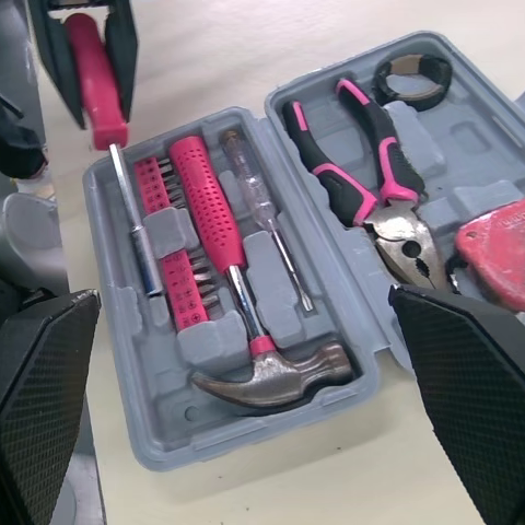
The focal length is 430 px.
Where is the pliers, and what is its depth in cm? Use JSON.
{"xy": [385, 213], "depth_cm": 22.6}
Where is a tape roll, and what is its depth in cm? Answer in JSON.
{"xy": [381, 80], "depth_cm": 27.1}
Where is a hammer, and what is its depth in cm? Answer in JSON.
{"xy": [218, 236], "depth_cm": 24.3}
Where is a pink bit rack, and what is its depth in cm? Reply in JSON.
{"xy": [154, 179], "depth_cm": 27.8}
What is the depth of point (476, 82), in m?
0.252
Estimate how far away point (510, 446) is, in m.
0.063
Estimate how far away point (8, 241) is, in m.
0.354
